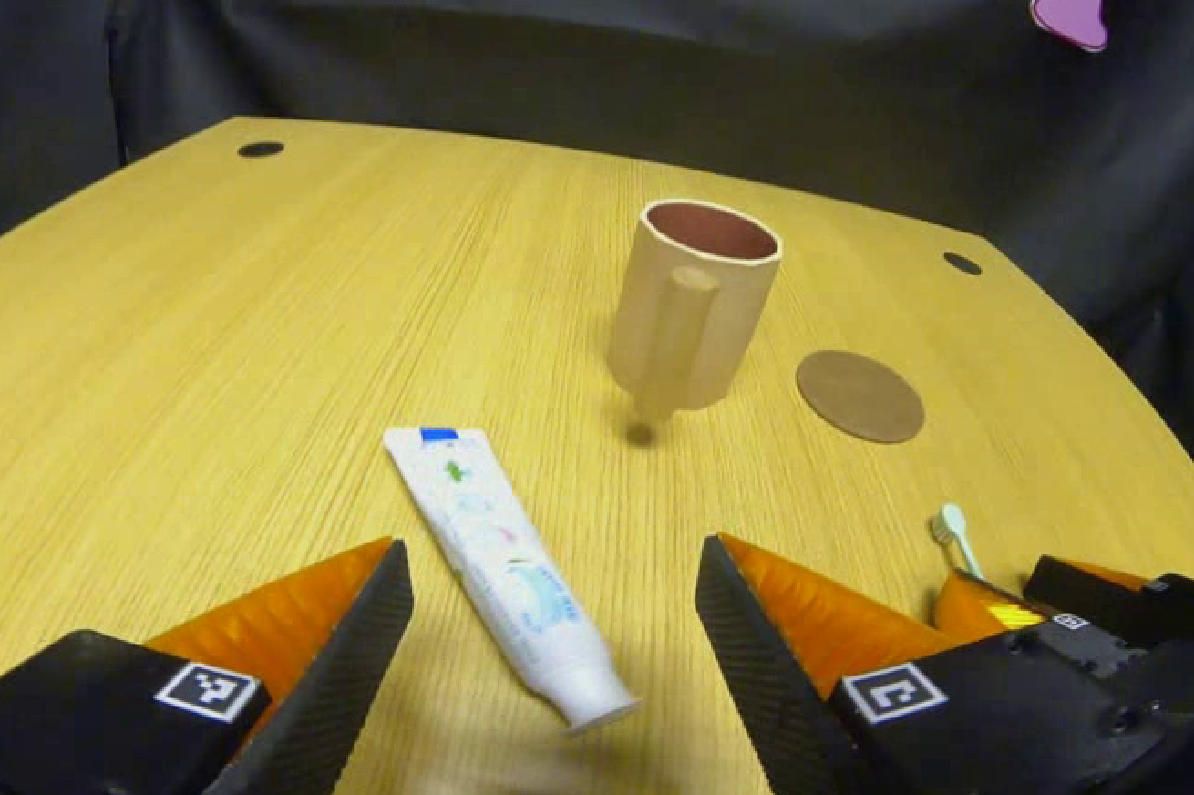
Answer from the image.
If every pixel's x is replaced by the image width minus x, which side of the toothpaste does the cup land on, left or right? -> Left.
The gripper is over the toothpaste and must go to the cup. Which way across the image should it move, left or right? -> Right.
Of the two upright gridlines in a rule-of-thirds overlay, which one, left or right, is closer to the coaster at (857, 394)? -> Right.
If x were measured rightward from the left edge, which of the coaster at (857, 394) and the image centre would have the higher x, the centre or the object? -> The object.
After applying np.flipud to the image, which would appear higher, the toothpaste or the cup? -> The toothpaste.
